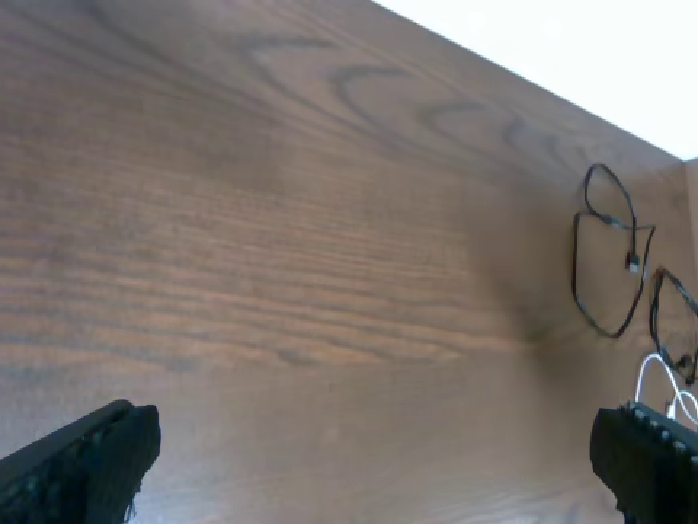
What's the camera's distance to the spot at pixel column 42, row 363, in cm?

Roughly 28.3 cm from the viewpoint.

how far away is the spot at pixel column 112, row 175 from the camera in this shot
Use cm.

Roughly 31.7 cm from the viewpoint.

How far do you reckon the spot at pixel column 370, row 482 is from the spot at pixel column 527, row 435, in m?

The distance is about 0.216 m.

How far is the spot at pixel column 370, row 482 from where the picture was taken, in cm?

Roughly 39.5 cm from the viewpoint.

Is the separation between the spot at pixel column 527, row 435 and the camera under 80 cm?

yes

